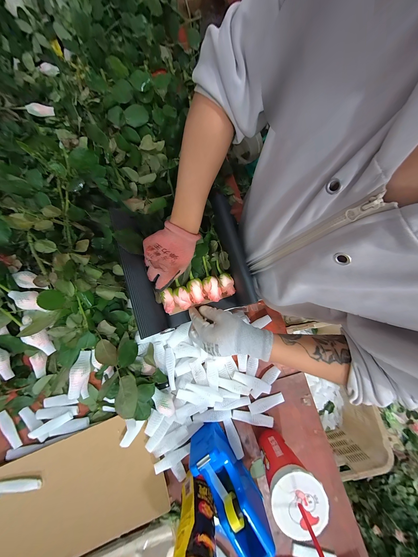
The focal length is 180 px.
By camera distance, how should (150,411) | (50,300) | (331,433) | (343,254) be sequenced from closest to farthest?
1. (343,254)
2. (50,300)
3. (150,411)
4. (331,433)

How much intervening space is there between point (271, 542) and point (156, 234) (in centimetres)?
58.2

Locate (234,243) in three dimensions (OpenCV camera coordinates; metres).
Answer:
(0.058, -0.081, 0.412)

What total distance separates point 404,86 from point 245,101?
0.561 ft

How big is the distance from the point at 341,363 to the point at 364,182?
251 mm

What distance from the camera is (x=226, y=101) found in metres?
0.236

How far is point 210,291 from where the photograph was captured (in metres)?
0.347

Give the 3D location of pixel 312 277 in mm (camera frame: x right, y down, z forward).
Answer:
(121, -2, 209)

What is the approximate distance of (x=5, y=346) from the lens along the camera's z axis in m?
0.422

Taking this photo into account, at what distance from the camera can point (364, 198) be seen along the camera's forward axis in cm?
14.8

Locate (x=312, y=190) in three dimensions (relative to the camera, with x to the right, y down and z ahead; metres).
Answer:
(0.109, -0.093, 0.187)

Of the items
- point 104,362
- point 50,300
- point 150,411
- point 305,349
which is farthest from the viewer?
point 150,411

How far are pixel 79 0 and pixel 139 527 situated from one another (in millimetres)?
1460

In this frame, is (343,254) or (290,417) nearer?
(343,254)

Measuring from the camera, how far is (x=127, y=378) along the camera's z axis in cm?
33.8

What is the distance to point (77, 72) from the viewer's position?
17.70 inches

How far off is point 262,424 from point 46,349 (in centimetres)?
51.7

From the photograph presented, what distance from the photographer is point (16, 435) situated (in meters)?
0.424

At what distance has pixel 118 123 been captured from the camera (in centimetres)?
37.2

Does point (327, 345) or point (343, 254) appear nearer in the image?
point (343, 254)

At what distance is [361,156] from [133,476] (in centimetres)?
65.7

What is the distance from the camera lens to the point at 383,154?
12.8 cm

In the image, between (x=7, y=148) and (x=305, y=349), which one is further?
(x=7, y=148)
